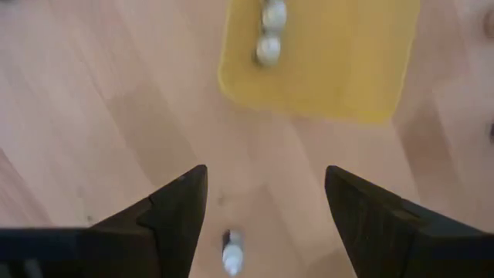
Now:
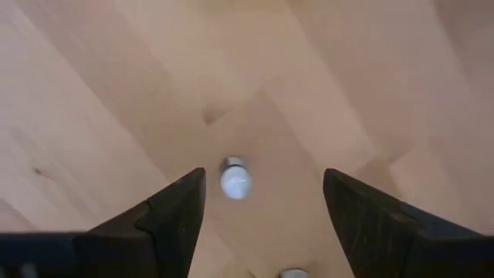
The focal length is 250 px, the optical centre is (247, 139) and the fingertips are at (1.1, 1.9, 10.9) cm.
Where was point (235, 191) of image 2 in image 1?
[233, 269]
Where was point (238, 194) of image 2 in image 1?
[234, 271]
